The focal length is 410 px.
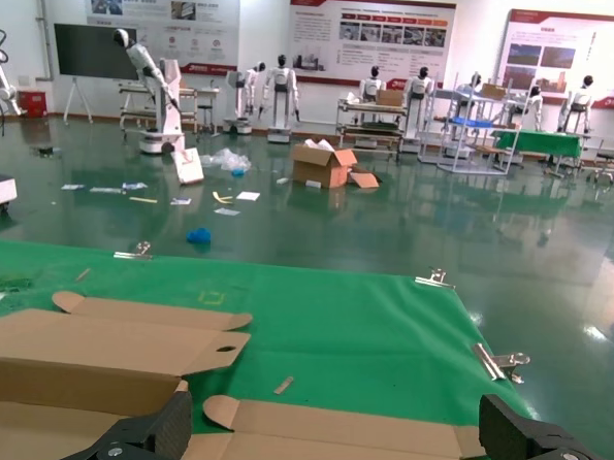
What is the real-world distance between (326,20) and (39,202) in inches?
183.41

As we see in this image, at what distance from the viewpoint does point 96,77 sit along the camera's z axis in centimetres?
642.1

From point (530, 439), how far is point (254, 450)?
0.33 meters

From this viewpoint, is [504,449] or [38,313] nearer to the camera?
[504,449]

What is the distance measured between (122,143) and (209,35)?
2130 mm

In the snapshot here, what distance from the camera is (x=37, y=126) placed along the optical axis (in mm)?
6175

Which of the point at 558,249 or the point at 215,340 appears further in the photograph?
the point at 558,249

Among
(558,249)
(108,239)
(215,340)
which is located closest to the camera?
(215,340)

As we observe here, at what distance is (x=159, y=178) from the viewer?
13.802 feet

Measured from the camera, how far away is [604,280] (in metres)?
2.72

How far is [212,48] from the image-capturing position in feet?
20.23

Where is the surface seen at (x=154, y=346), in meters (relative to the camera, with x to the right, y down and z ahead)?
(-0.187, 0.142, 0.496)

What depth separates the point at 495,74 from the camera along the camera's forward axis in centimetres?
593.9

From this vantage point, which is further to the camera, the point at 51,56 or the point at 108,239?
the point at 51,56

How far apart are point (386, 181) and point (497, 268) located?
2.26 meters

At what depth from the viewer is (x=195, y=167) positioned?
163.33 inches

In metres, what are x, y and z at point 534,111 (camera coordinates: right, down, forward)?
(3.297, -1.717, 5.785)

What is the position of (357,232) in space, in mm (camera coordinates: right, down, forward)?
(410, 21, 3277)

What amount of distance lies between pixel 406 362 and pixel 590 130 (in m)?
6.95

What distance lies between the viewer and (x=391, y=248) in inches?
120.19

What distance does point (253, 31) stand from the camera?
6075 millimetres

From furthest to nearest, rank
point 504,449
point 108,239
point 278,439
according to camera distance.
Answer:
1. point 108,239
2. point 278,439
3. point 504,449

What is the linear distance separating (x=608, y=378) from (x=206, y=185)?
11.541ft
